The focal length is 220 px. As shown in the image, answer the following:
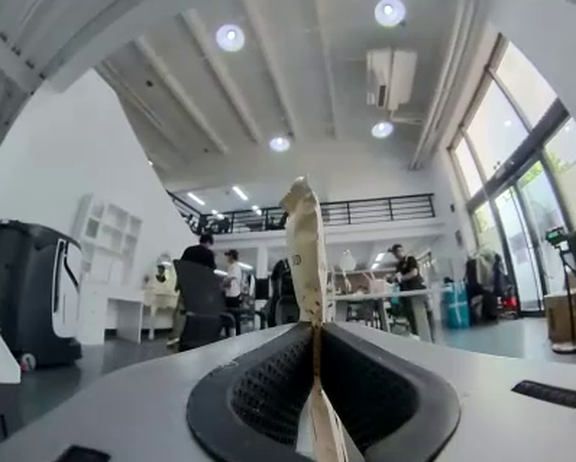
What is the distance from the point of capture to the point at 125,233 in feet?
9.94

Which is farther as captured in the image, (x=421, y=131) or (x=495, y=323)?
(x=421, y=131)

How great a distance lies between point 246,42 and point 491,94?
5.34 meters

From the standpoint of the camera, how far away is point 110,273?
2704 mm

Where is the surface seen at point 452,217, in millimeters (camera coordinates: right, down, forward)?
(4087, -279, 4600)

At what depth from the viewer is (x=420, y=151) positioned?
531.8cm

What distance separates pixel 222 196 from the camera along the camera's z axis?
8.18 meters

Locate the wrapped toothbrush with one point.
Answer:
(307, 268)

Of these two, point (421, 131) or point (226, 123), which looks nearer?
point (421, 131)

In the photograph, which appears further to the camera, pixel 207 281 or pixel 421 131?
pixel 421 131

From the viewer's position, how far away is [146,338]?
288.1 centimetres

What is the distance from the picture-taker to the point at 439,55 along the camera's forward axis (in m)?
3.36

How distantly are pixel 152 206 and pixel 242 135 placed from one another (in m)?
4.49

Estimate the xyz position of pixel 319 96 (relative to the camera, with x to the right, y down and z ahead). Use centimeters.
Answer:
(80.6, -374.1, 540.3)

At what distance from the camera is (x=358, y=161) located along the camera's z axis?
6560 mm

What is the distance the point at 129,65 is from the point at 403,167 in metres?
8.22

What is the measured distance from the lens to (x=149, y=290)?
10.506 ft

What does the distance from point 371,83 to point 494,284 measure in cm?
480.1
